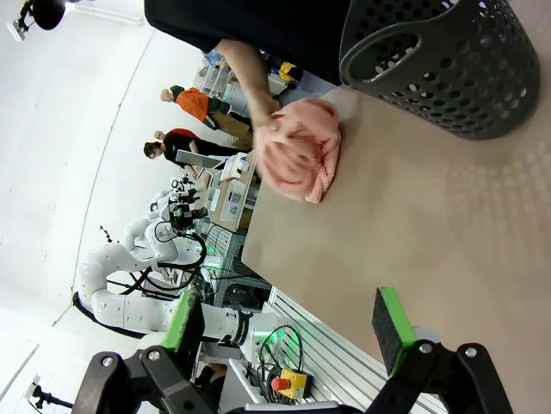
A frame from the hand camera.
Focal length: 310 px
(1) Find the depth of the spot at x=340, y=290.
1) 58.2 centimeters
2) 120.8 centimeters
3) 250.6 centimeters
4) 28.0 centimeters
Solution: 1)
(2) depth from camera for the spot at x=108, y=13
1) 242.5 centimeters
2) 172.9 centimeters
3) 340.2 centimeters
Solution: 3)
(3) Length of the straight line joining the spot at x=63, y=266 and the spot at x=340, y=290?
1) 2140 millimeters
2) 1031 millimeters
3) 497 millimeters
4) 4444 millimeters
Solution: 4)
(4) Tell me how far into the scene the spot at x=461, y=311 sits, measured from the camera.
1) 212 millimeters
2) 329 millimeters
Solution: 2)
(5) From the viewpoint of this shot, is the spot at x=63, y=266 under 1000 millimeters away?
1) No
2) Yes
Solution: 1)
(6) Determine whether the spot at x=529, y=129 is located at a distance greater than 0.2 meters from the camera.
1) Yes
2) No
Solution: 1)
